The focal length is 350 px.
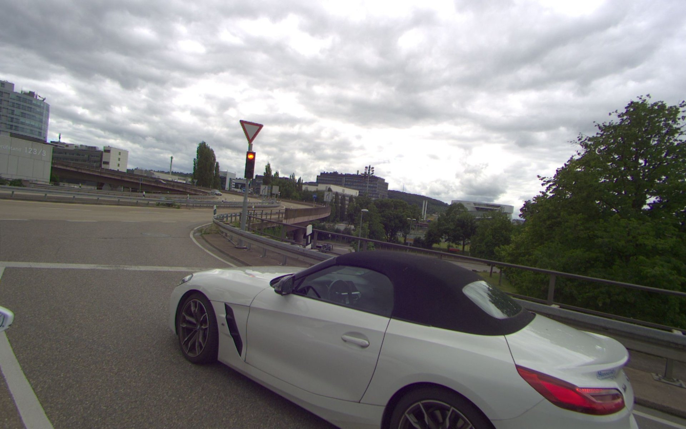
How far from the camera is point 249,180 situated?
12136 mm

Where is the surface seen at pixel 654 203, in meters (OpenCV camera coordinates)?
(12.68, -0.79, 14.44)

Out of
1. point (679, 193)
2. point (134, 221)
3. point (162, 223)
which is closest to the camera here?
point (679, 193)

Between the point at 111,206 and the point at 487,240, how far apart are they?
151 ft

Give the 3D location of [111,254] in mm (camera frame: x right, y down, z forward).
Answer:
(-5703, 719, 8624)

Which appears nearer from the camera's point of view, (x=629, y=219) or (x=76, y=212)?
(x=629, y=219)

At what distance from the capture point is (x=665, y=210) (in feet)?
46.1

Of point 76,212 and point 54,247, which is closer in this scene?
point 54,247

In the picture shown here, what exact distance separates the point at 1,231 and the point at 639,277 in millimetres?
19692

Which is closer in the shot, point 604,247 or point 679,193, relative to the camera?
point 679,193

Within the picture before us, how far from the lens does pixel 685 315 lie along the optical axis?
42.8 feet

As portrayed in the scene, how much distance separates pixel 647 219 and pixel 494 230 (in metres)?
41.0

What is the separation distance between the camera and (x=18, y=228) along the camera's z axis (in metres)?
10.7

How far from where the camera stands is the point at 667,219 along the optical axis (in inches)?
520

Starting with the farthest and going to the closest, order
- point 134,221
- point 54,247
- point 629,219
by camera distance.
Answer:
point 134,221 > point 629,219 > point 54,247

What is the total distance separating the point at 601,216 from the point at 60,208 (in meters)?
28.1

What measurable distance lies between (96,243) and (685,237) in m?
19.5

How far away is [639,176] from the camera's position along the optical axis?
1581 centimetres

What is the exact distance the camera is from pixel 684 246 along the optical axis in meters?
12.4

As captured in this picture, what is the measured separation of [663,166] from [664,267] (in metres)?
6.77

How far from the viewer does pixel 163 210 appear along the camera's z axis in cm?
3122

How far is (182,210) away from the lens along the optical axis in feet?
114

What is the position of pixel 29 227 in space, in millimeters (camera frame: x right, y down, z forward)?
(-10226, 95, 11441)
